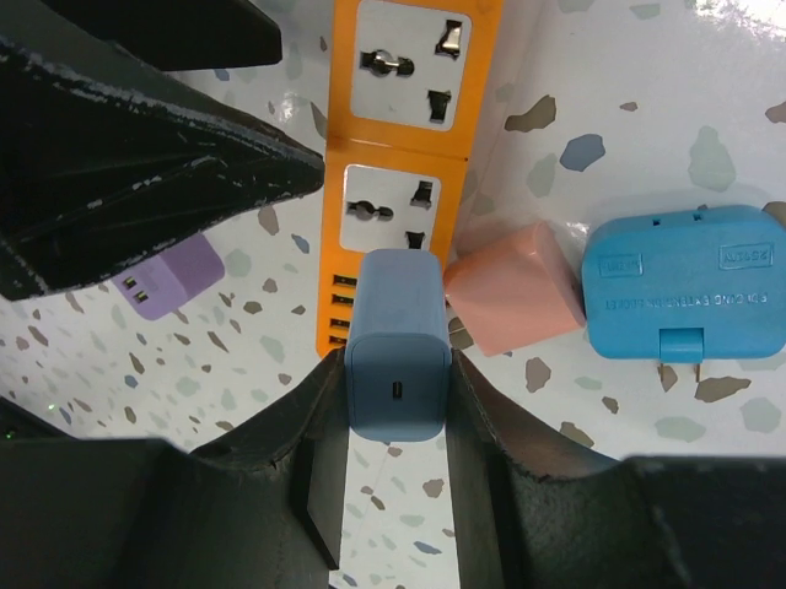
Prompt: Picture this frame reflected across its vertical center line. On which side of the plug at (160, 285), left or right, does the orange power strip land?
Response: left

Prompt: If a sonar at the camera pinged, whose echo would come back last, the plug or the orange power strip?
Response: the plug

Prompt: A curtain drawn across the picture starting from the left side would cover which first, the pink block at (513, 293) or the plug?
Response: the plug

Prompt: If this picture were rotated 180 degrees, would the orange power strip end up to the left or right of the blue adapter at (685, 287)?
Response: right

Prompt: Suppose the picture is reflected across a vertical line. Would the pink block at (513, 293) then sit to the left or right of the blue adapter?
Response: right

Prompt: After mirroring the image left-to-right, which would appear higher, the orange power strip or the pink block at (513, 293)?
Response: the orange power strip

